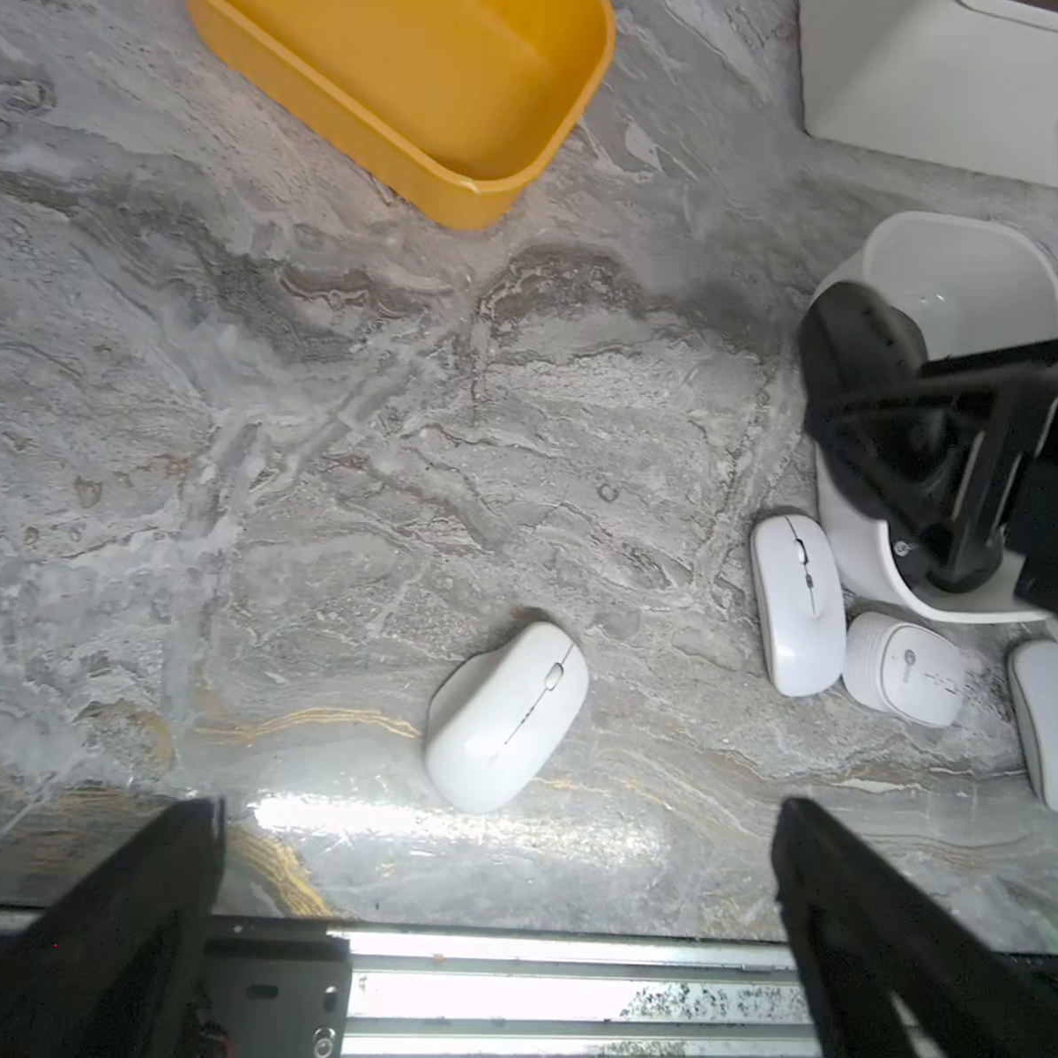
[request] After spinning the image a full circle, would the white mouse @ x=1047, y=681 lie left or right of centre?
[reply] Right.
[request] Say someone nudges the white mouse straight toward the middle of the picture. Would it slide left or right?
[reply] Left.
